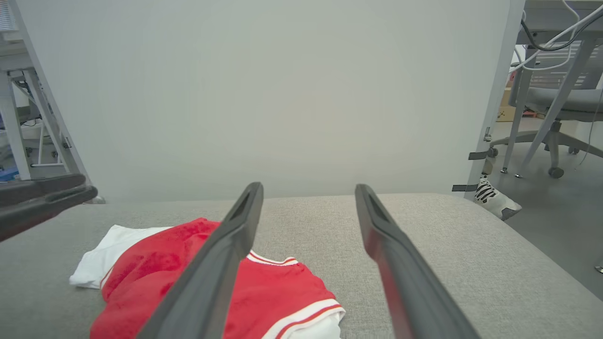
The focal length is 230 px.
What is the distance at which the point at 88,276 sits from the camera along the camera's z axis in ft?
0.881

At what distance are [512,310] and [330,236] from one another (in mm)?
215

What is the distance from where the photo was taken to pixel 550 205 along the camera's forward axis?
1.032 meters

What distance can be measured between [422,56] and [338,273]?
488mm

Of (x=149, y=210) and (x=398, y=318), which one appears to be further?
(x=149, y=210)

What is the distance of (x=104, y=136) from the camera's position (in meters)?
0.679

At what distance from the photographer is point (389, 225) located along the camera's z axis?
8.2cm

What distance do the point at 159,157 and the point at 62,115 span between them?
1.055ft

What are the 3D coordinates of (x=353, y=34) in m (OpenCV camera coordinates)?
(0.114, -0.295, 0.496)

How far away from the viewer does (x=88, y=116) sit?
65.6 centimetres

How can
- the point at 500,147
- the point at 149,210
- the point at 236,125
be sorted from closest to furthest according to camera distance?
1. the point at 149,210
2. the point at 236,125
3. the point at 500,147

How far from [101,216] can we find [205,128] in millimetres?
310

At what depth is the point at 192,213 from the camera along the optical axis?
16.76 inches

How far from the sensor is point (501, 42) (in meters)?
0.467

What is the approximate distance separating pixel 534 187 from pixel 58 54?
2043mm

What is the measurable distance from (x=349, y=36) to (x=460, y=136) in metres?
0.363

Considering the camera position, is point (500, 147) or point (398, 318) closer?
point (398, 318)

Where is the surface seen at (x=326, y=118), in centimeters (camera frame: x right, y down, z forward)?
(6.5, -12.9, 58.1)

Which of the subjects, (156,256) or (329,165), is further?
(329,165)

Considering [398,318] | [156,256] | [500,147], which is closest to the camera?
[398,318]

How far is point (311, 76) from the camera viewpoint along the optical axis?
542 millimetres

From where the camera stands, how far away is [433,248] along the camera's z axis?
12.32 inches

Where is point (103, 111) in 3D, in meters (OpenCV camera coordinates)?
(-0.566, -0.170, 0.645)
